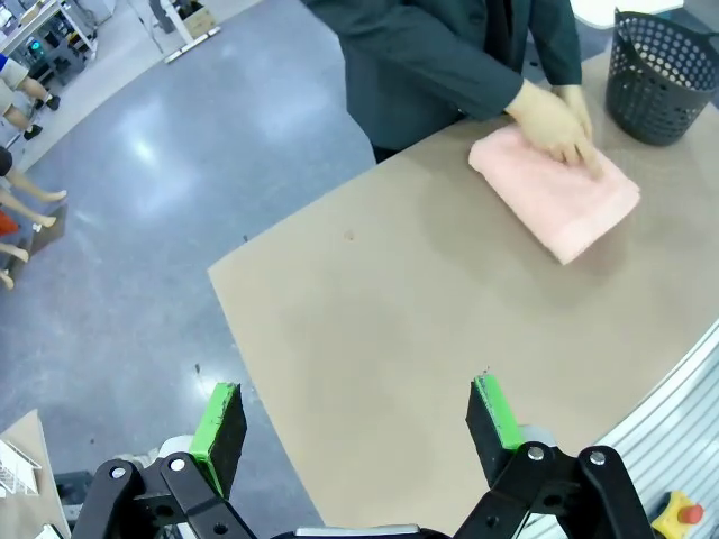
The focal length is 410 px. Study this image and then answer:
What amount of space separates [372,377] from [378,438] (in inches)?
3.60

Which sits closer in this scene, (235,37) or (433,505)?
(433,505)

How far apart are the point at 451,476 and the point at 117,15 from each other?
5.10m

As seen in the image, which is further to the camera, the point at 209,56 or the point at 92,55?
the point at 92,55

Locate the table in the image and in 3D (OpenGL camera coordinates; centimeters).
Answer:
(371, 304), at (2.0, -4.6, -64.0)

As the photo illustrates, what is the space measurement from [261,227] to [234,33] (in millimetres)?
1800

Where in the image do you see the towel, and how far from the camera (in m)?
(556, 197), 0.575 m

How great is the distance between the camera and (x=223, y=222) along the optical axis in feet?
6.06

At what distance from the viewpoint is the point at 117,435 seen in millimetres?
1531

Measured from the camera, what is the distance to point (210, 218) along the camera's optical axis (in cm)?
187.2

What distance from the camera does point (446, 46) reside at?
488mm

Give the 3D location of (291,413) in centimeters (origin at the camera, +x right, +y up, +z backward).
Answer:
(-10.2, -21.2, -59.5)

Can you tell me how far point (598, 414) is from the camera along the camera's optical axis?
506mm

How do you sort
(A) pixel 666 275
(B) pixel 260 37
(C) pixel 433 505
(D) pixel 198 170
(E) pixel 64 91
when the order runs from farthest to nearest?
(E) pixel 64 91
(B) pixel 260 37
(D) pixel 198 170
(A) pixel 666 275
(C) pixel 433 505

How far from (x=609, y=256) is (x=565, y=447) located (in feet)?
1.04

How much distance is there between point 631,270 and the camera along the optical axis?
0.57m

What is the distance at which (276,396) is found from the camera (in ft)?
2.00

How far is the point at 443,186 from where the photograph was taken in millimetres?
697

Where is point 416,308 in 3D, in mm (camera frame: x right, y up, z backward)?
(89, -50, -623)
